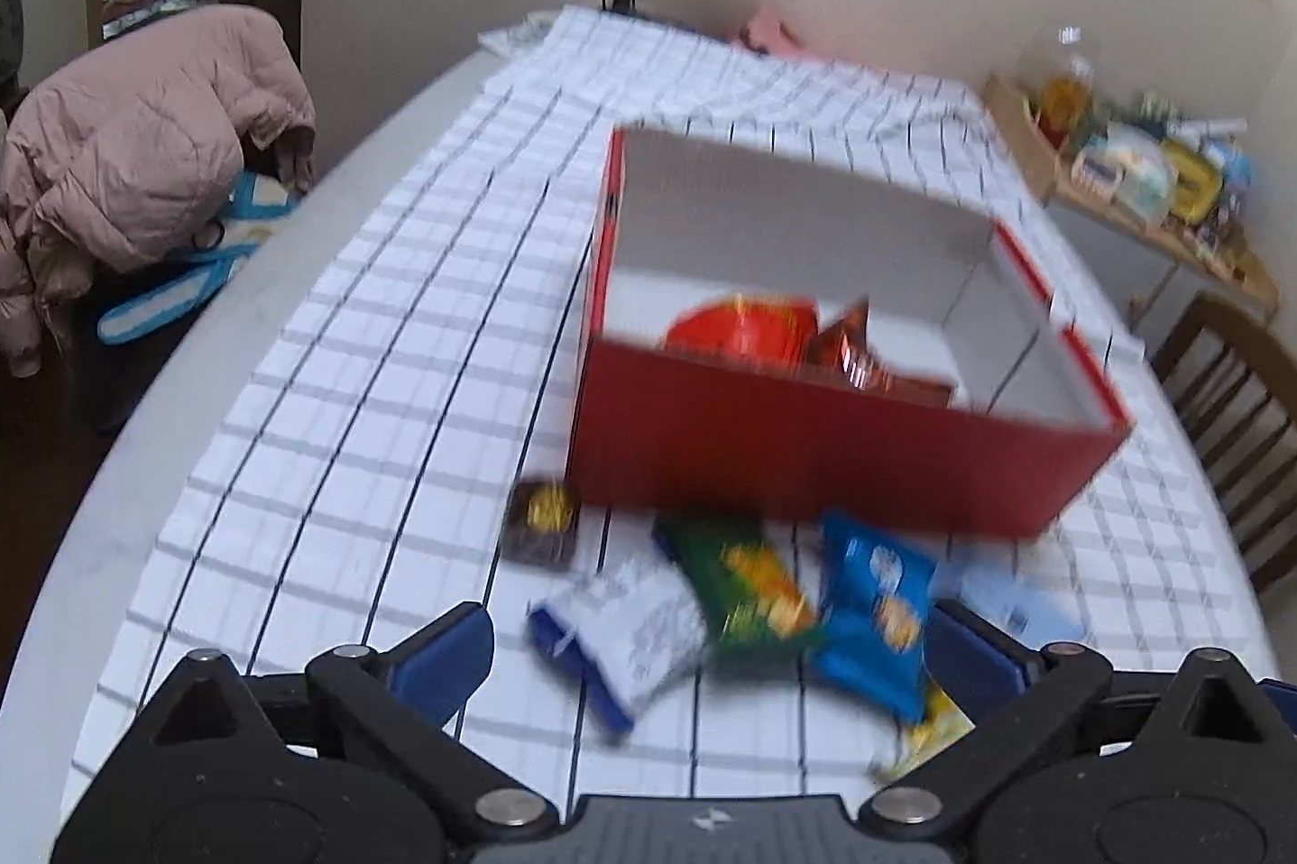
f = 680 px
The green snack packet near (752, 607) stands 3.6 cm high.
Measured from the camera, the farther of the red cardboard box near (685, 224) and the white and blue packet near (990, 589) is the red cardboard box.
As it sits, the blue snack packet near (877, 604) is 3.4 cm tall.
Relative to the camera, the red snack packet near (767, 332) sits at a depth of 33.1 cm.
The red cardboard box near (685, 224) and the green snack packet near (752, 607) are 27.0 cm apart.
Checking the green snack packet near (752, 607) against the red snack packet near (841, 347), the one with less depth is the green snack packet.
